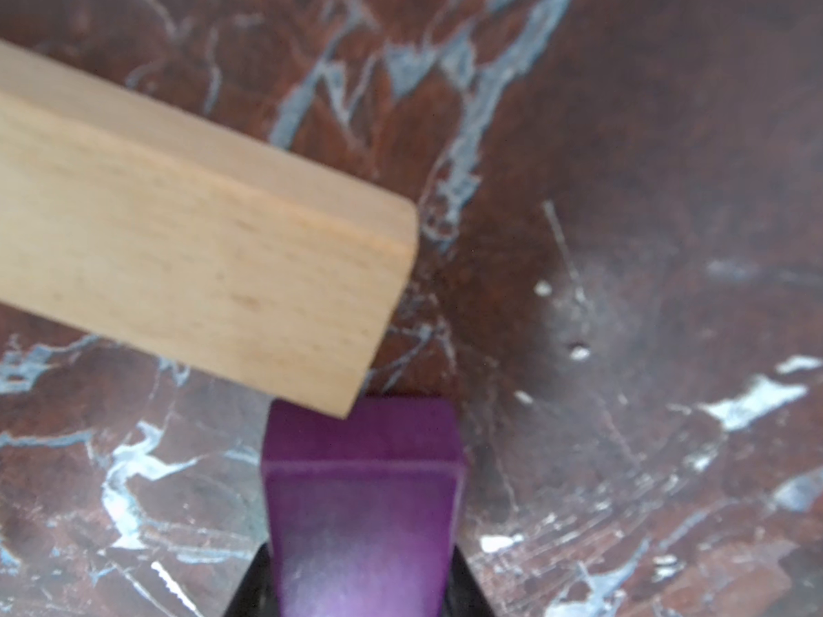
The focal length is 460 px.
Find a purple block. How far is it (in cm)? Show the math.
Pixel: (363, 479)
Endpoints: (271, 542), (452, 538)
Span in pixels = √((452 − 271)² + (542 − 538)²) = 181 px
Actual span ≈ 2.8 cm
Depth = focal length × actual span / span in pixels = 460 × 2.8 / 181 = 7.1 cm
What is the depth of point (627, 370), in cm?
7.0
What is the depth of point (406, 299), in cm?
6.8
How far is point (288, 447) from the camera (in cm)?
6.7
